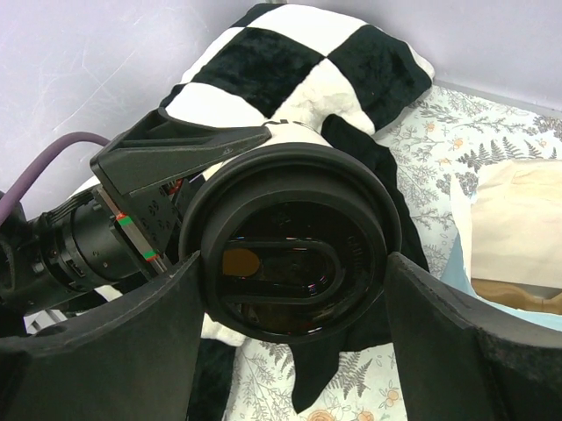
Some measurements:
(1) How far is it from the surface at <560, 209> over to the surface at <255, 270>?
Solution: approximately 310 mm
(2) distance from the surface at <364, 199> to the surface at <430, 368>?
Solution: approximately 67 mm
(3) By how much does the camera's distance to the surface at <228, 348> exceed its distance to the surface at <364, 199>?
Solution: approximately 349 mm
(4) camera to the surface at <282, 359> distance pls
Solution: approximately 526 mm
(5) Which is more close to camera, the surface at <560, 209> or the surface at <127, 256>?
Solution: the surface at <127, 256>
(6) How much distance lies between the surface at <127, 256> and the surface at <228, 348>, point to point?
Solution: approximately 303 mm
